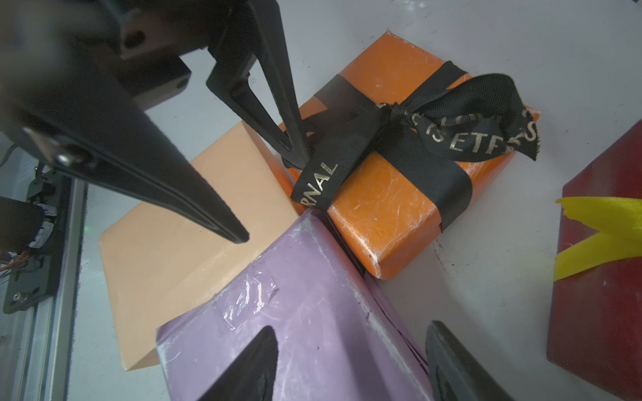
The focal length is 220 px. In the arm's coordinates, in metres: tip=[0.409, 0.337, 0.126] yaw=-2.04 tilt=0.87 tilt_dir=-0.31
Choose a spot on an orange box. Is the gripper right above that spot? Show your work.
Orange box: at (382, 214)
Spot straight below the gripper: (344, 326)
Error right in the image ≈ 0.027 m
Error up in the image ≈ 0.062 m
Image right, in the arm's axes = (cos(yaw), sin(yaw)) = (cos(-2.04), sin(-2.04)) = (-0.452, -0.892)
Image up, in the arm's axes = (-sin(yaw), cos(yaw)) = (0.892, -0.452)
Move = error right · image right + error up · image up = 0.027 · (-0.452, -0.892) + 0.062 · (0.892, -0.452) = (0.043, -0.052) m
Goal = tip + move = (0.409, 0.337) + (0.043, -0.052) = (0.452, 0.285) m
Length of the move = √(0.043² + (-0.052)²) = 0.067 m
Lined up (within 0.02 m)? 0.067 ≥ 0.02, so no
